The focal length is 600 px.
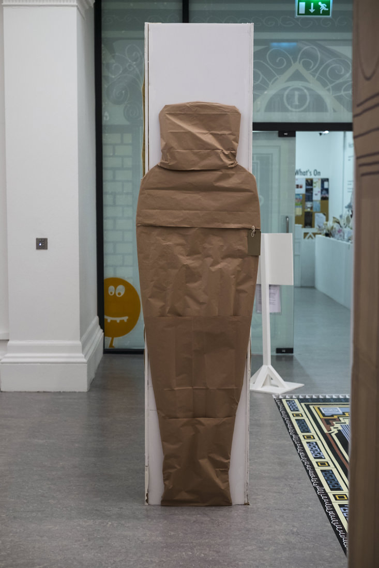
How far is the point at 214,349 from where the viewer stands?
2.46 meters

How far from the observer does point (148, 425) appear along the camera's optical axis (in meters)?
2.55

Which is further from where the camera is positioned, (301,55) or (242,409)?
(301,55)

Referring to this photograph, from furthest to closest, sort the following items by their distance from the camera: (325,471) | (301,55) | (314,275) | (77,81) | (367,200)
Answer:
1. (314,275)
2. (301,55)
3. (77,81)
4. (325,471)
5. (367,200)

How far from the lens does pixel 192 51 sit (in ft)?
7.83

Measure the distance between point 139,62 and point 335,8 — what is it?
1.80 metres

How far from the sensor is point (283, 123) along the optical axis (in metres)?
5.44

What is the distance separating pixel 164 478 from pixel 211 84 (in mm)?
1633

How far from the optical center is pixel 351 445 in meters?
0.71

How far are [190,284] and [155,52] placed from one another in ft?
3.04

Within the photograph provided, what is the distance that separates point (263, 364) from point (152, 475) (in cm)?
215

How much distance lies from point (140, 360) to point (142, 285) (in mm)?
3074

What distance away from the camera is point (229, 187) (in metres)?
2.39

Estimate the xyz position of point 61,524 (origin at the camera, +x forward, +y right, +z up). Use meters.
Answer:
(2.45, -0.52, -0.98)

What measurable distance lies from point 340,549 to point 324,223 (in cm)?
875

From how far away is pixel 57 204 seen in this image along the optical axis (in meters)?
4.34

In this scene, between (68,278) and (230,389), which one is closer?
(230,389)

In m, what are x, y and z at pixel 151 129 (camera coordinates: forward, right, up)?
(2.44, -0.15, 0.63)

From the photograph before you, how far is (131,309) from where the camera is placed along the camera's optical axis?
5.63 metres

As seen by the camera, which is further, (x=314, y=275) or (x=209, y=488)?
(x=314, y=275)

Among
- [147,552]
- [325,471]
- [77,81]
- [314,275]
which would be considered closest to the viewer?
[147,552]

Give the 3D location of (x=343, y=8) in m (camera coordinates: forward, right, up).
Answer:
(5.36, 1.36, 2.45)

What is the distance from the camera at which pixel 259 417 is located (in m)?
3.83
